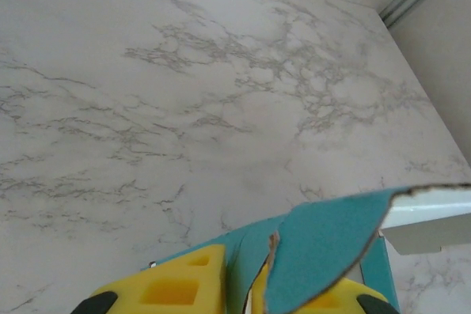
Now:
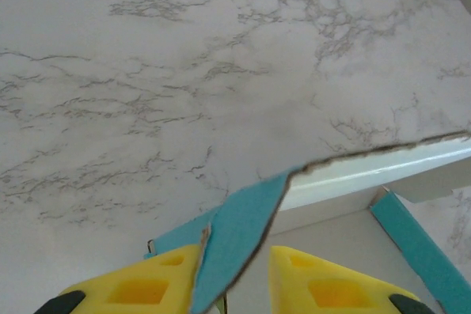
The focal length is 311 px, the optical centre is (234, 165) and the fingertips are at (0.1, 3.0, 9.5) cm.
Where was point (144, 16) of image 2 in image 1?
[153, 63]
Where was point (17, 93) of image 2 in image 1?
[22, 102]
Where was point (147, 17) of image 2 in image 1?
[155, 64]
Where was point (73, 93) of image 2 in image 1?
[71, 113]
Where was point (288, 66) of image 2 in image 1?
[271, 130]
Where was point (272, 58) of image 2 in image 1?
[258, 120]
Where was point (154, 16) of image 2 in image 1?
[162, 64]
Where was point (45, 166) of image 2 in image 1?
[27, 170]
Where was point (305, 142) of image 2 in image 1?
[271, 200]
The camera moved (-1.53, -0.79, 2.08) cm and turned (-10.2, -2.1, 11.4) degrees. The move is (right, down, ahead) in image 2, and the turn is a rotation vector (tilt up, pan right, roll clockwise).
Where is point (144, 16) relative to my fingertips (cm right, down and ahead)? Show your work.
In image 1: (153, 63)
Lens distortion: small
Corrected for the turn = (153, 63) rotated by (10.2, 2.1, -11.4) degrees = (134, 18)
Disparity in x = 134 - 144 = -10 px
Pixels from centre = 134 - 234 = -100 px
Depth = (focal length * move right - pixels from centre * move ahead) / disparity = (311 * (-1.53) - (-100) * 2.08) / (-10) = (-475.83 - (-208)) / (-10) = -267.83 / (-10) = 26.8 cm
Right of the camera ≈ -7.9 cm
Down from the camera ≈ -13.0 cm
Offset = (right, down, depth) - fingertips = (-7.9, -13.0, 26.8) - (0.1, 3.0, 9.5) = (-8.0, -16.0, 17.3) cm
Between the fingers? no
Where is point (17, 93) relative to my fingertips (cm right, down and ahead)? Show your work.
In image 1: (22, 102)
Lens distortion: small
Corrected for the turn = (22, 102) rotated by (10.2, 2.1, -11.4) degrees = (16, 88)
Disparity in y = 88 - 93 = -5 px, too small to triangulate
Depth by eye ≈ 20.0 cm
Right of the camera ≈ -14.2 cm
Down from the camera ≈ -4.7 cm
Offset = (right, down, depth) - fingertips = (-14.2, -4.7, 20.0) - (0.1, 3.0, 9.5) = (-14.3, -7.7, 10.5) cm
Between the fingers? no
